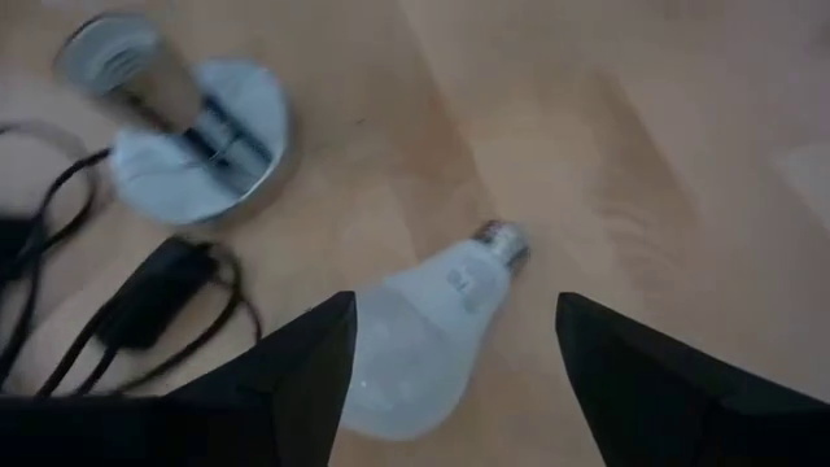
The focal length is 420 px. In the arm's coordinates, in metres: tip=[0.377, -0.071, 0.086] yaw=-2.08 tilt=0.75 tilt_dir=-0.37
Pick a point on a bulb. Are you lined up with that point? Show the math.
Bulb: at (428, 310)
Spot straight below the gripper: (462, 337)
Error right in the image ≈ -0.011 m
Error up in the image ≈ 0.009 m
Image right, in the arm's axes = (cos(yaw), sin(yaw)) = (cos(-2.08), sin(-2.08)) = (-0.487, -0.873)
Image up, in the arm's axes = (-sin(yaw), cos(yaw)) = (0.873, -0.487)
Move = error right × image right + error up × image up = -0.011 × (-0.487, -0.873) + 0.009 × (0.873, -0.487) = (0.013, 0.005) m
Goal = tip + move = (0.377, -0.071) + (0.013, 0.005) = (0.390, -0.066) m
Length of the move = √(0.013² + 0.005²) = 0.014 m
Lined up (within 0.02 m)? 0.014 < 0.02, so yes
